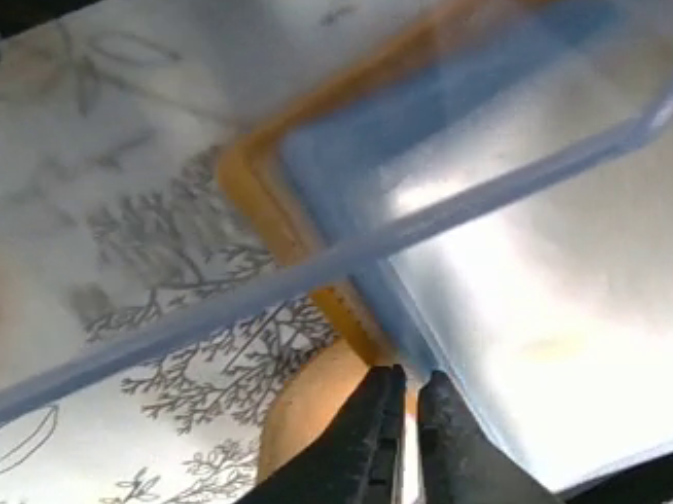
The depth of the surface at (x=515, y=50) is 4.9 inches.
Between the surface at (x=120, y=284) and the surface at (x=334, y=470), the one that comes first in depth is the surface at (x=334, y=470).
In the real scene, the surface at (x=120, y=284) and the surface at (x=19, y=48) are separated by 1.5 inches, point to point.
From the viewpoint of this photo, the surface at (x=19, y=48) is 4.3 inches away.
